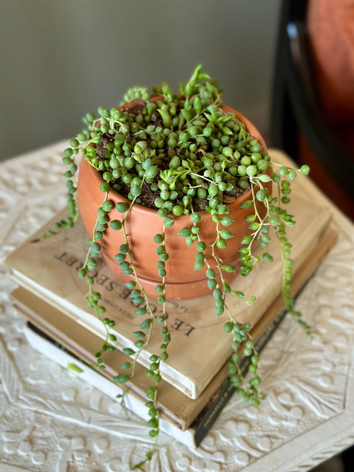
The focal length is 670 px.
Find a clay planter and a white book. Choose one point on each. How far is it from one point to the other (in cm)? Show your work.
Clay planter: pixel (173, 242), depth ≈ 47.2 cm
White book: pixel (183, 316), depth ≈ 54.1 cm
Difference across the image ≈ 6.1 cm
Depth difference = 54.1 − 47.2 = 6.9 cm
Total distance = √(difference across the image² + depth difference²) = √(6.1² + 6.9²) = 9.2 cm
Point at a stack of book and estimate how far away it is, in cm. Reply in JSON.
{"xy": [186, 320], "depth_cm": 53.8}
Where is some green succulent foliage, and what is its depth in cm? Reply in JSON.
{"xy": [182, 185], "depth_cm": 47.5}
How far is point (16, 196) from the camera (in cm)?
72.0
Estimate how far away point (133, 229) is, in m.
0.471
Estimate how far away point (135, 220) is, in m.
0.467
